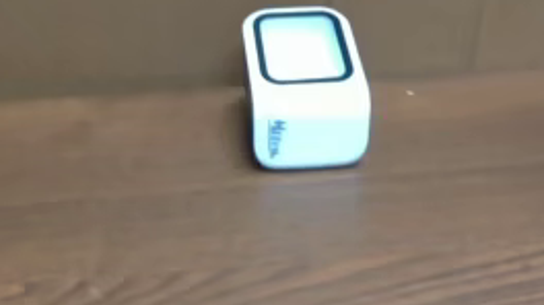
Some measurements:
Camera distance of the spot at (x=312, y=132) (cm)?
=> roughly 51.8 centimetres
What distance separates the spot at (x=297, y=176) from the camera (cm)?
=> roughly 53.1 centimetres
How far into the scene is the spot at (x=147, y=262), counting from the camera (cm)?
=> roughly 44.0 centimetres
